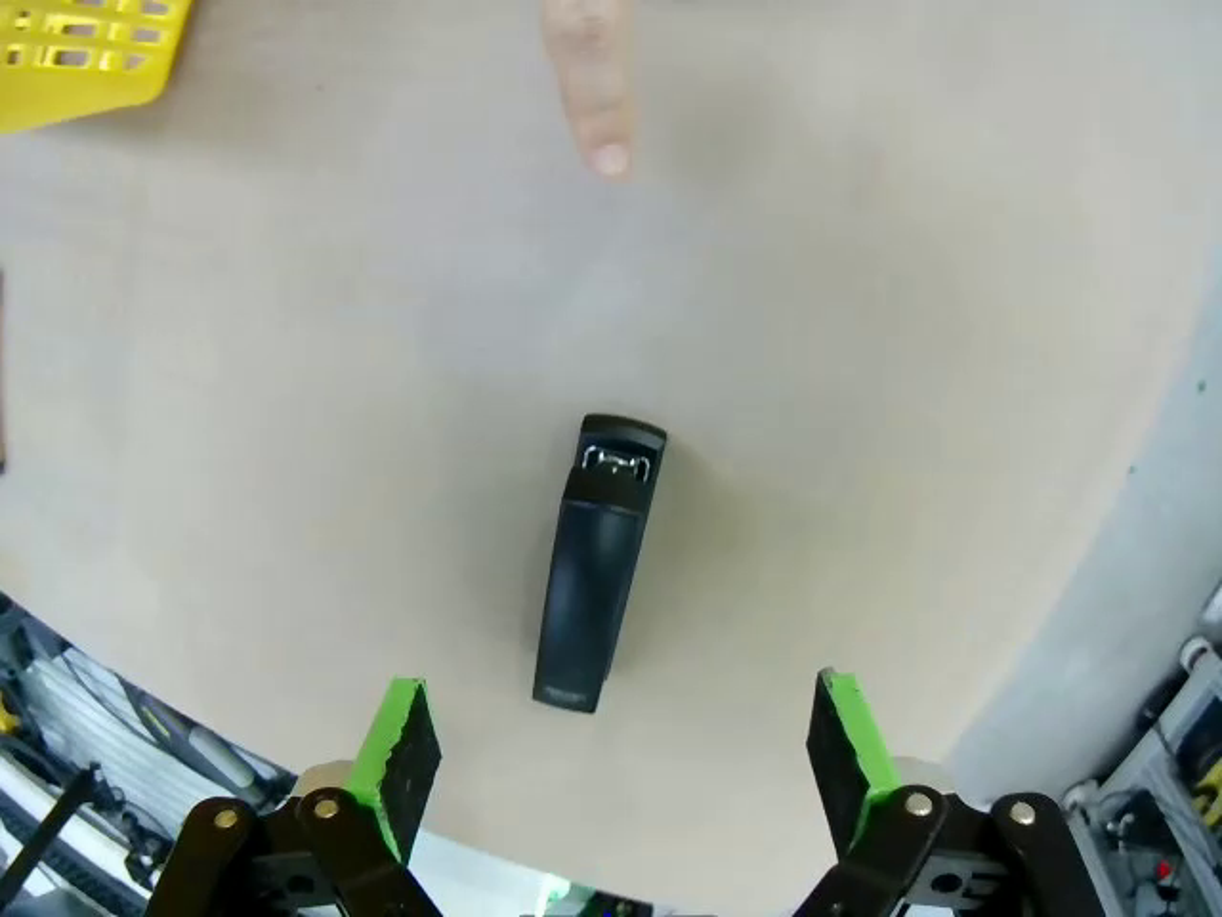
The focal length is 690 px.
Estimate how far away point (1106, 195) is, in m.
0.207
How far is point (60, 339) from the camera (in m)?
0.283
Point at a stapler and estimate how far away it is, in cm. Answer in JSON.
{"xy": [596, 562], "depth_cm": 22.6}
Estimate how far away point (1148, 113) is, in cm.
19.0
